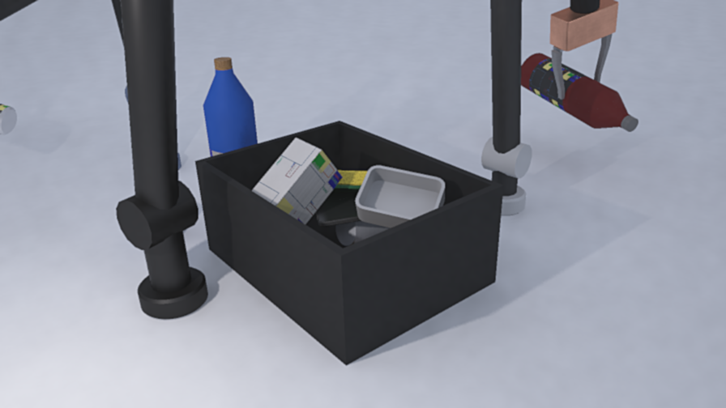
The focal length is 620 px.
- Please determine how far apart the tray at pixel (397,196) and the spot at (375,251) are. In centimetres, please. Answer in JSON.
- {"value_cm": 21.2}
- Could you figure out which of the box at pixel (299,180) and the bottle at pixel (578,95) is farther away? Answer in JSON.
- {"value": "bottle"}
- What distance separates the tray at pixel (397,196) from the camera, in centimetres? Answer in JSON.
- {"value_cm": 97.1}
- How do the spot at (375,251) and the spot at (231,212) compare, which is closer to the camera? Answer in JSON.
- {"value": "spot at (375,251)"}
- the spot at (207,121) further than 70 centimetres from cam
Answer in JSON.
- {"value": true}
